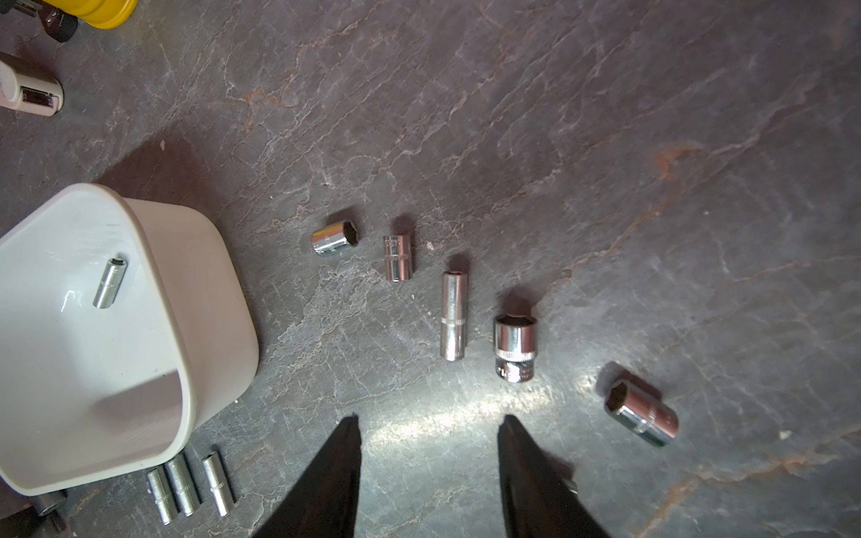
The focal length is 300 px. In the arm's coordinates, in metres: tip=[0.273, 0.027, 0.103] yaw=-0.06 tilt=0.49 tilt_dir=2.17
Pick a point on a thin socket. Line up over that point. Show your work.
Thin socket: pixel (452, 320)
Going straight down, the gripper lands at: (474, 340)
Gap right in the picture: about -0.011 m
Gap up in the picture: about 0.014 m
Picture right, in the arm's axes = (cos(yaw), sin(yaw)) = (cos(-0.06), sin(-0.06)) = (0.998, -0.060)
Picture up, in the arm's axes = (-sin(yaw), cos(yaw)) = (0.060, 0.998)
Move = gap right * picture right + gap up * picture up = -0.011 * (0.998, -0.060) + 0.014 * (0.060, 0.998) = (-0.010, 0.015) m
Target = tip + move = (0.273, 0.027) + (-0.010, 0.015) = (0.263, 0.042) m
Length of the move = sqrt((-0.010)^2 + 0.015^2) = 0.018 m
Lined up before the move (within 0.02 m)? 0.018 < 0.02, so yes
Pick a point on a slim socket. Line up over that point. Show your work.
Slim socket: pixel (216, 479)
Going straight down, the gripper lands at: (474, 340)
Gap right in the picture: about -0.210 m
Gap up in the picture: about -0.130 m
Picture right, in the arm's axes = (cos(yaw), sin(yaw)) = (cos(-0.06), sin(-0.06)) = (0.998, -0.060)
Picture up, in the arm's axes = (-sin(yaw), cos(yaw)) = (0.060, 0.998)
Move = gap right * picture right + gap up * picture up = -0.210 * (0.998, -0.060) + (-0.130) * (0.060, 0.998) = (-0.217, -0.117) m
Target = tip + move = (0.273, 0.027) + (-0.217, -0.117) = (0.056, -0.090) m
Length of the move = sqrt((-0.217)^2 + (-0.117)^2) = 0.247 m
Lined up before the move (within 0.02 m)? 0.247 >= 0.02, so no
